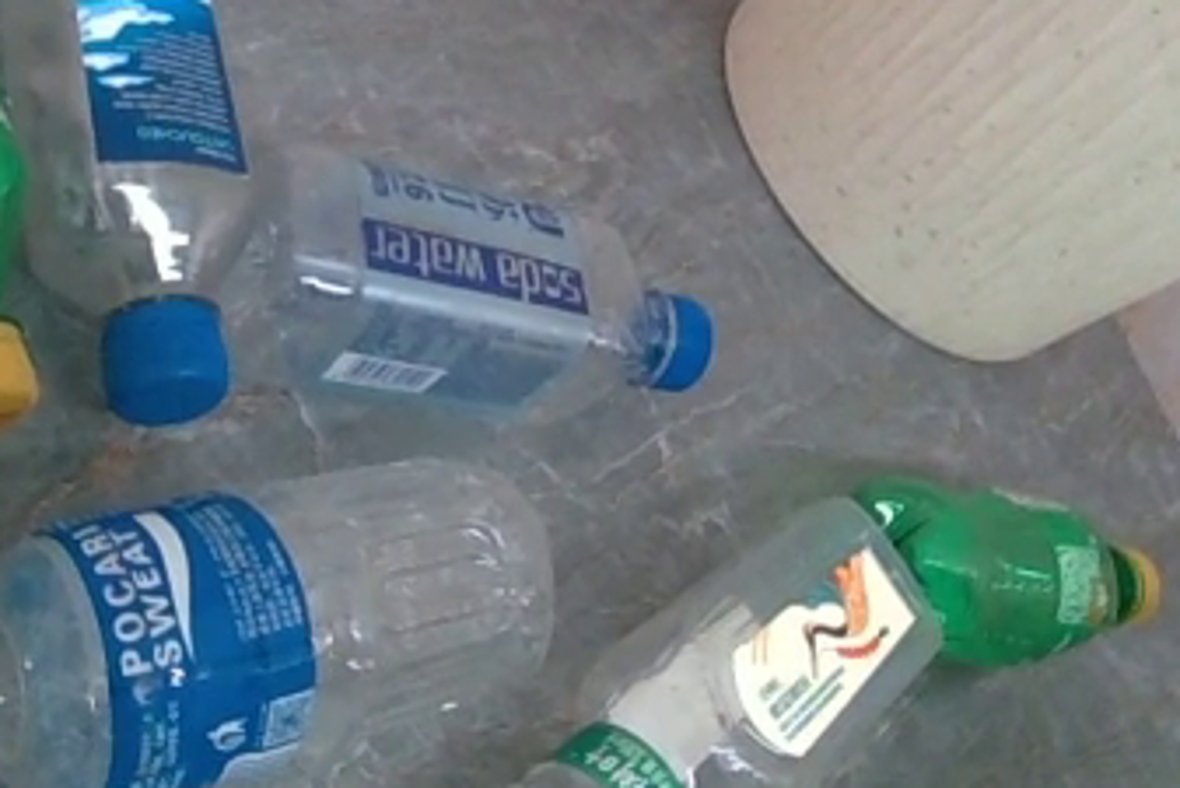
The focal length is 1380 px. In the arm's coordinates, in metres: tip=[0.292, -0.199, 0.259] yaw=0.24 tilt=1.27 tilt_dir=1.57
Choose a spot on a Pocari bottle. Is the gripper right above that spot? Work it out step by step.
Pocari bottle: pixel (243, 625)
Where the gripper would land: below the image
Offset right in the image ≈ 0.050 m
Offset up in the image ≈ 0.090 m
Image right, in the arm's axes = (cos(yaw), sin(yaw)) = (cos(0.24), sin(0.24)) = (0.971, 0.238)
Image up, in the arm's axes = (-sin(yaw), cos(yaw)) = (-0.238, 0.971)
Move = offset right * image right + offset up * image up = 0.050 * (0.971, 0.238) + 0.090 * (-0.238, 0.971) = (0.027, 0.099) m
New position = tip + move = (0.292, -0.199) + (0.027, 0.099) = (0.319, -0.100) m
Distance to move = sqrt(0.027^2 + 0.099^2) = 0.103 m
Lined up (within 0.02 m)? 0.103 >= 0.02, so no
